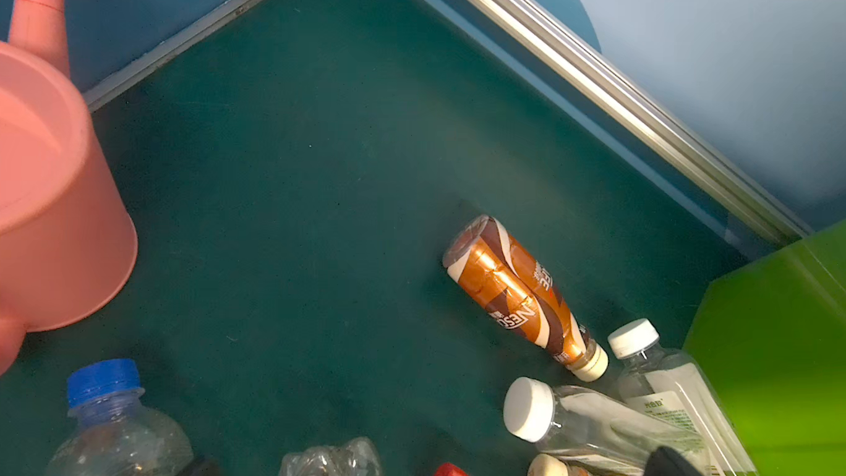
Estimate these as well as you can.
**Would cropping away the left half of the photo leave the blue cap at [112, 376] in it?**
No.

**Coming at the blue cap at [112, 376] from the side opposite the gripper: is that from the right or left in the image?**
Left.

